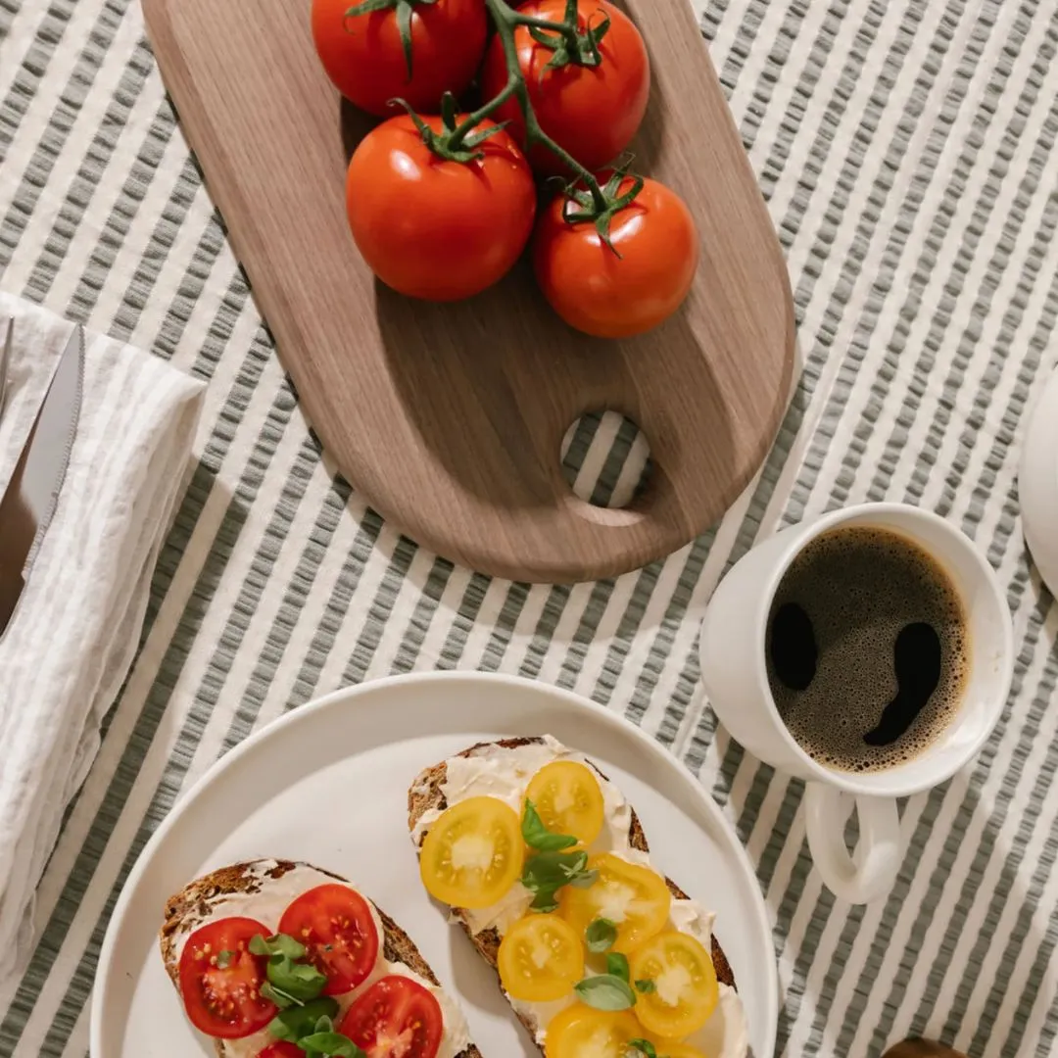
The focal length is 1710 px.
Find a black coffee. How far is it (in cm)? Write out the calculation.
Location: (867, 649)
Edges: (864, 528), (867, 769)
Apparent span = √((867 - 864)² + (769 - 528)²) = 241 px
True span ≈ 7.7 cm
Distance = focal length · true span / apparent span = 1710 · 7.7 / 241 = 54.6 cm
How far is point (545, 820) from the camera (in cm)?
53.3
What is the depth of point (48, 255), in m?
0.554
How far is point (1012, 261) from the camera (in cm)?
60.8
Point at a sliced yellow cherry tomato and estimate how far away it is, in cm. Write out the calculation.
Location: (473, 853)
Edges: (442, 900), (504, 803)
Apparent span = √((504 - 442)² + (900 - 803)²) = 115 px
True span ≈ 3.6 cm
Distance = focal length · true span / apparent span = 1710 · 3.6 / 115 = 53.5 cm
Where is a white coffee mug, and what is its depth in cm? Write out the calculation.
Location: (776, 742)
Edges: (851, 900), (855, 506)
Apparent span = √((855 - 851)² + (900 - 506)²) = 394 px
True span ≈ 12.3 cm
Distance = focal length · true span / apparent span = 1710 · 12.3 / 394 = 53.4 cm
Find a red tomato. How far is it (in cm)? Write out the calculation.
Location: (437, 211)
Edges: (348, 183), (528, 238)
Apparent span = √((528 - 348)² + (238 - 183)²) = 188 px
True span ≈ 5.6 cm
Distance = focal length · true span / apparent span = 1710 · 5.6 / 188 = 50.9 cm
